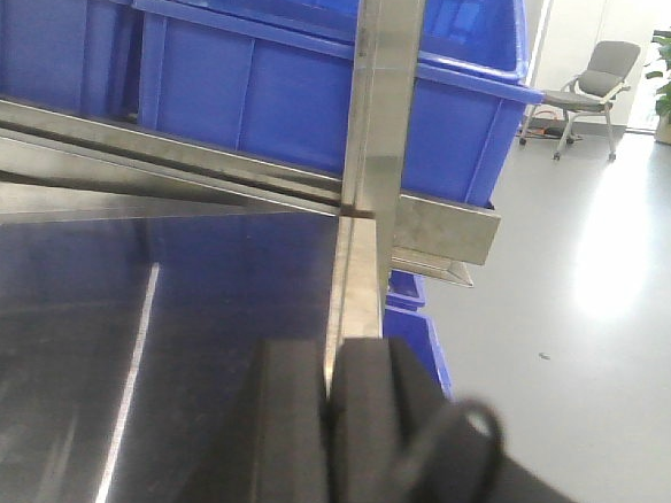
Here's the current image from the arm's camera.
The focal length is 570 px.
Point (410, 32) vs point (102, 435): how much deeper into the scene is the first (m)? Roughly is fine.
Around 0.26 metres deeper.
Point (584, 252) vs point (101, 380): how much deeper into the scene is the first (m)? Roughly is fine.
Around 2.19 metres deeper.
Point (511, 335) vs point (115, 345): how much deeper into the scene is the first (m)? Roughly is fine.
Around 1.48 metres deeper.
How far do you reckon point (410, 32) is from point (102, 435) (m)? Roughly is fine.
I'd say 0.46 metres.
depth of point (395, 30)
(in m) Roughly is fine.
Somewhere near 0.57 metres.
